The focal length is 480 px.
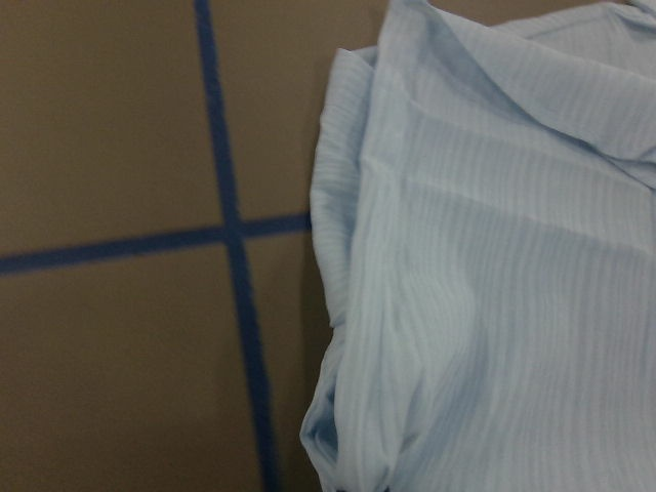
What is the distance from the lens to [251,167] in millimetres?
255

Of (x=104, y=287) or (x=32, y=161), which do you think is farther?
(x=32, y=161)

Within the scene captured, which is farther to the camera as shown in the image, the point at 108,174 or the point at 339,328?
the point at 108,174

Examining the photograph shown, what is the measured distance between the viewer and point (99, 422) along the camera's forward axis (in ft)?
0.680

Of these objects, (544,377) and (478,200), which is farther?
(478,200)

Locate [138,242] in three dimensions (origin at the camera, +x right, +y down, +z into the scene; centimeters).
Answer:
(-9.4, -0.3, 23.7)

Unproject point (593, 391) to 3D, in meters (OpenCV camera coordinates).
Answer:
(0.122, 0.065, 0.218)

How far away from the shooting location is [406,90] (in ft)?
0.885

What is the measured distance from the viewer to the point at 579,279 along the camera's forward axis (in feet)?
0.777

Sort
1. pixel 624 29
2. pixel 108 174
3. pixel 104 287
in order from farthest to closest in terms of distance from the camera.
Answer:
pixel 624 29 > pixel 108 174 > pixel 104 287

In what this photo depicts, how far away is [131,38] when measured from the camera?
0.288 m

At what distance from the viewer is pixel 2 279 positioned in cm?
22.9

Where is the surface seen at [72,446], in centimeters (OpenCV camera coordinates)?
(-11.0, 8.5, 20.4)

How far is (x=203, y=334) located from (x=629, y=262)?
0.214 metres

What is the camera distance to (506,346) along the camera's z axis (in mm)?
221

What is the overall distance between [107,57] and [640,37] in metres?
0.333

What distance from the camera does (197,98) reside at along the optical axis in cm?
27.2

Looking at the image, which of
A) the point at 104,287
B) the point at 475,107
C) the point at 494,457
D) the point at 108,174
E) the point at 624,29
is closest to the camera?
the point at 494,457

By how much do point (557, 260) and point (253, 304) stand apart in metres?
0.152

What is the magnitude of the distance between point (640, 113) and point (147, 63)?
0.285 metres

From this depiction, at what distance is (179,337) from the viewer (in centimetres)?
22.1

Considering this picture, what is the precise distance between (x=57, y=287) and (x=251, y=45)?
0.175m

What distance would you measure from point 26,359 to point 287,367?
0.119 meters
